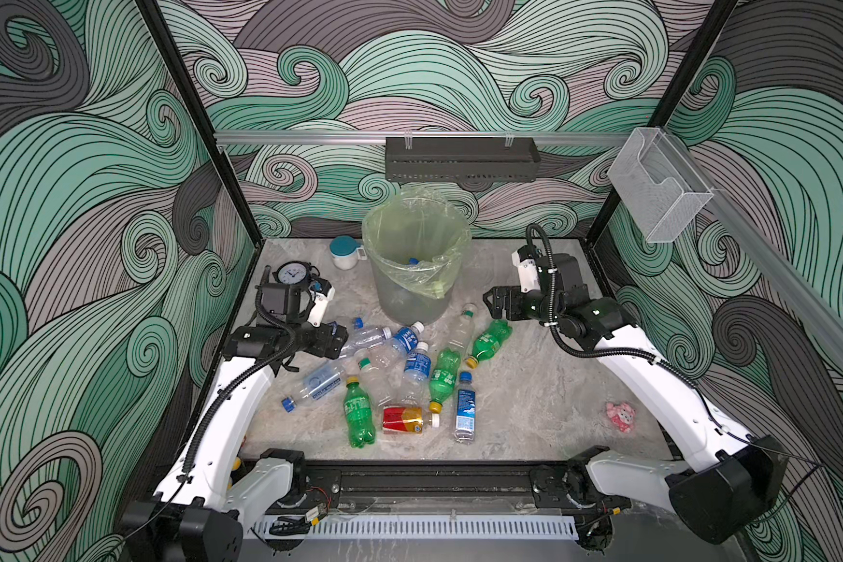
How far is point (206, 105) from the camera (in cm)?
91.7
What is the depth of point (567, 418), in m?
0.848
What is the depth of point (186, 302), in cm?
89.0
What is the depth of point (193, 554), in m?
0.373
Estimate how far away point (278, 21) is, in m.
0.779
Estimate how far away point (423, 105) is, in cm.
90.5
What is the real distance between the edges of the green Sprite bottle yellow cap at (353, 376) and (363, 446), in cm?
16.2
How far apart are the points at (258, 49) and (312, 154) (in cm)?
28.9
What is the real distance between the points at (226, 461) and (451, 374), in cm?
54.9
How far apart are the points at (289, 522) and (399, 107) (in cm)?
98.6
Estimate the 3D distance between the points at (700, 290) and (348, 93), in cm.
97.5
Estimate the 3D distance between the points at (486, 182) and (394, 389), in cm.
68.0
